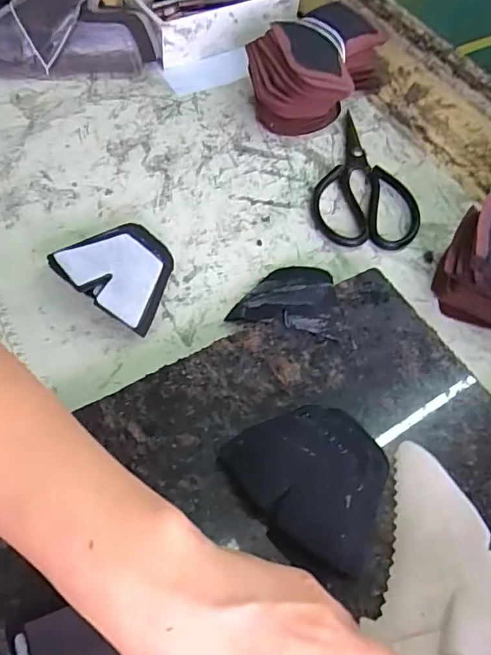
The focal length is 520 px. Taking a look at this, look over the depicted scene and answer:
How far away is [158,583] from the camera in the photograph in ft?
0.666

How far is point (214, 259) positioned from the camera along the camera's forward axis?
0.451m

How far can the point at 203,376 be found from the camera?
368 millimetres

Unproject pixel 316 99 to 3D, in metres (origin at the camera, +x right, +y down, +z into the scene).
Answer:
(0.068, -0.217, 0.492)

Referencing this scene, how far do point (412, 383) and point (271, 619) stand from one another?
21.6 centimetres

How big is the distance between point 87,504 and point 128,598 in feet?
0.130

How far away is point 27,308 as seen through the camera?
40.8 cm

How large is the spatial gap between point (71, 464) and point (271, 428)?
0.472 feet

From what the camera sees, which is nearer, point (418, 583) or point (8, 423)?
point (8, 423)

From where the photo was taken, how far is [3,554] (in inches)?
11.66

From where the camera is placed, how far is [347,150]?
528 mm

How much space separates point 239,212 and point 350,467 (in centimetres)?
26.1

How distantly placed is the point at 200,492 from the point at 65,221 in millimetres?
270

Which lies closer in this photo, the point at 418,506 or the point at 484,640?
the point at 484,640

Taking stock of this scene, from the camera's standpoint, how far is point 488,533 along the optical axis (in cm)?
33.1

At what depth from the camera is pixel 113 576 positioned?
20.2 cm

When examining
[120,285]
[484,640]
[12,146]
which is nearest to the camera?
[484,640]

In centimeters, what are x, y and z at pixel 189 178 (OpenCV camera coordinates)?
(-5.4, -14.4, 49.6)

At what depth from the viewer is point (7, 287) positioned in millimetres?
416

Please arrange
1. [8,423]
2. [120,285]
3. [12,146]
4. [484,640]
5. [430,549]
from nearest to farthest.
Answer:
[8,423], [484,640], [430,549], [120,285], [12,146]

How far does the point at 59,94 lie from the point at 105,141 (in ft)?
0.294

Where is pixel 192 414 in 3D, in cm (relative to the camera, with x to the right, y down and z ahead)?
(-3.6, 6.0, 35.4)

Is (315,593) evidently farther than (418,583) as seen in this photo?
No
